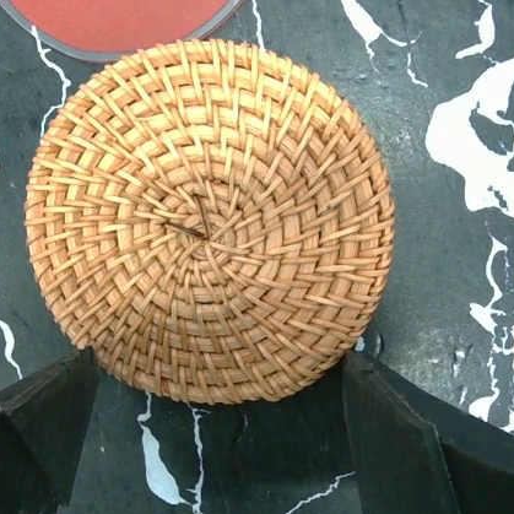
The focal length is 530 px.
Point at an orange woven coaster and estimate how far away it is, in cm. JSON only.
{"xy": [210, 205], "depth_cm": 13.8}
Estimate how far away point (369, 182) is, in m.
0.134
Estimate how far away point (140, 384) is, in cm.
14.9
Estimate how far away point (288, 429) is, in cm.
15.8
